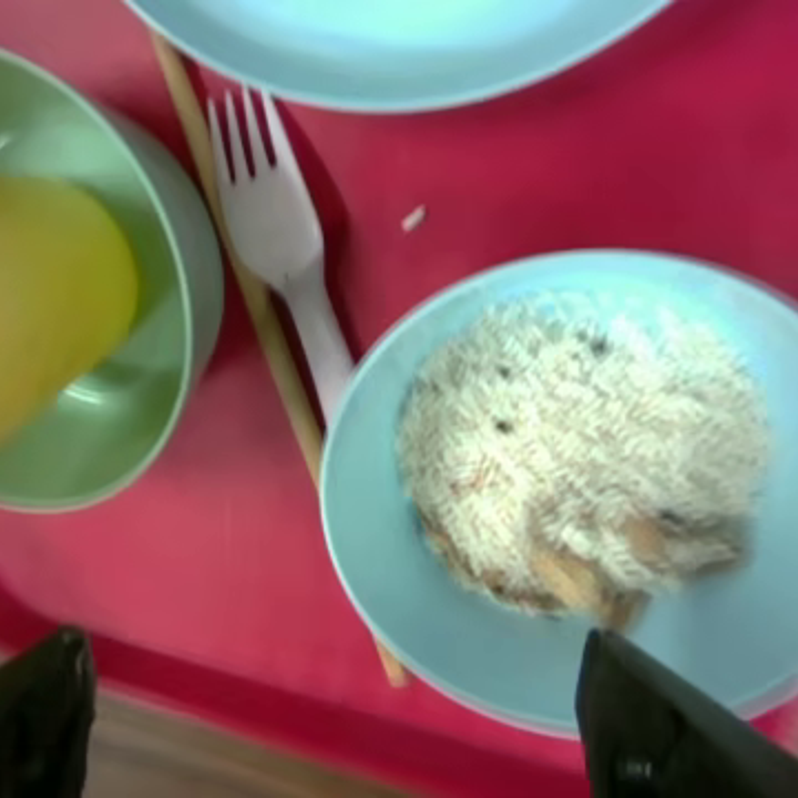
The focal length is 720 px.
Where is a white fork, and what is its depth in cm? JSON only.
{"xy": [269, 213], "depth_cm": 19.1}
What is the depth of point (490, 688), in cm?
18.1
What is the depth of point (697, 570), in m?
0.180
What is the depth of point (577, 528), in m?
0.180
